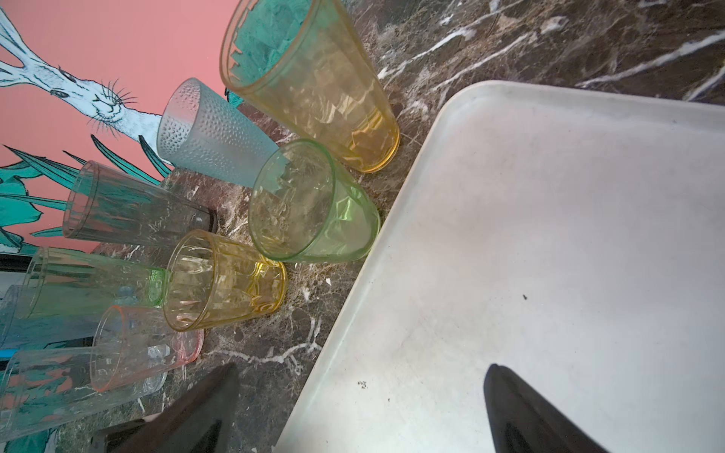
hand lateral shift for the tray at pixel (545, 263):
right by 5 inches
